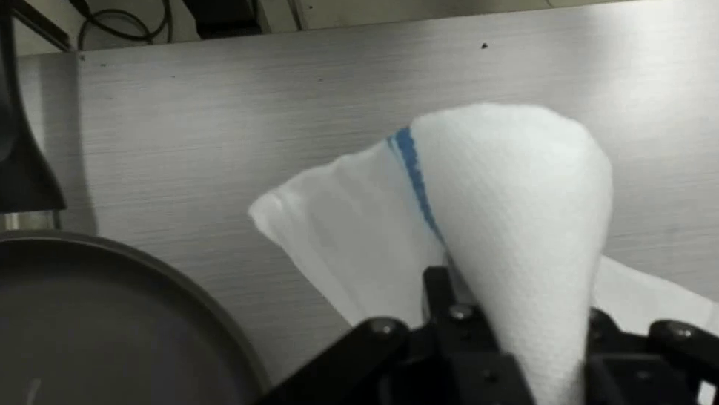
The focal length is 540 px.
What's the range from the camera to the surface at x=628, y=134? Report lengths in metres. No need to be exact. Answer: 0.40 metres
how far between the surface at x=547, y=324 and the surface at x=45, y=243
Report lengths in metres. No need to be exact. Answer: 0.34 metres
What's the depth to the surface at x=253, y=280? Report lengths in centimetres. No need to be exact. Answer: 40 centimetres
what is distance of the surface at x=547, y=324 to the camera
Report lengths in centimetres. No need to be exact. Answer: 12 centimetres
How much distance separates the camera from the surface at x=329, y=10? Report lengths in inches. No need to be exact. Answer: 53 inches
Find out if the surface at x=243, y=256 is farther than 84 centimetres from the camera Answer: no
